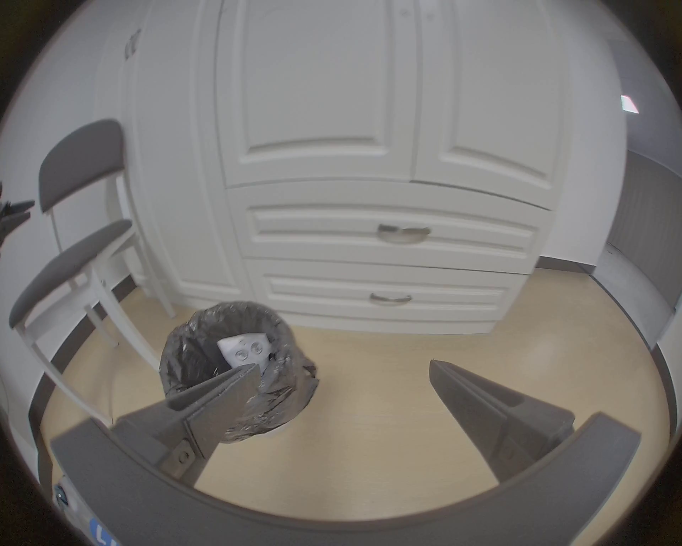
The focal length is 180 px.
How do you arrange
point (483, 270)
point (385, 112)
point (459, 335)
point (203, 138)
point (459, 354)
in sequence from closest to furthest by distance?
point (385, 112)
point (203, 138)
point (483, 270)
point (459, 354)
point (459, 335)

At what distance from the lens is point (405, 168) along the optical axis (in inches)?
11.86

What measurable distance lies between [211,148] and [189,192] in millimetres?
137

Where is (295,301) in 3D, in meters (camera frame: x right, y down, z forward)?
(-0.132, 0.081, 0.522)

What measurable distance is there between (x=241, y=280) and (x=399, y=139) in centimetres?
52.9

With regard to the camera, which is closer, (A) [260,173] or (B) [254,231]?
(A) [260,173]

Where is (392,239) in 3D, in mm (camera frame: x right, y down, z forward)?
(110, -72, 383)

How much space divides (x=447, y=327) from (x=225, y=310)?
0.61 metres

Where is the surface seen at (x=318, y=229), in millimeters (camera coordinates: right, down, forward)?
(-48, -94, 391)

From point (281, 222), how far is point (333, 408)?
453mm

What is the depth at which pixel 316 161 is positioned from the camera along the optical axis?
31.3 centimetres

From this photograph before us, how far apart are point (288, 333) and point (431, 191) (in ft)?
1.21

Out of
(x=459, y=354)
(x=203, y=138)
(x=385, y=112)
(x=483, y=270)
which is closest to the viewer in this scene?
(x=385, y=112)

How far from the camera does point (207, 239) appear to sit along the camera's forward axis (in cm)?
43.7

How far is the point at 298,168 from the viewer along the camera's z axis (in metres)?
0.32

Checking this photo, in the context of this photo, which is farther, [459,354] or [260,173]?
[459,354]

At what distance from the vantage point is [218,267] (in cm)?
48.8

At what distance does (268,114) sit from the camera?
0.27 m

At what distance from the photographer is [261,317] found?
0.34 metres

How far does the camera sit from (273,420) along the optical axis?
21.3 cm

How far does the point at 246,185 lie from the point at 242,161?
0.168 feet

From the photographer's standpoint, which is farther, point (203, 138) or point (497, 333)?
point (497, 333)

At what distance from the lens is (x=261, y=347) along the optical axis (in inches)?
12.29
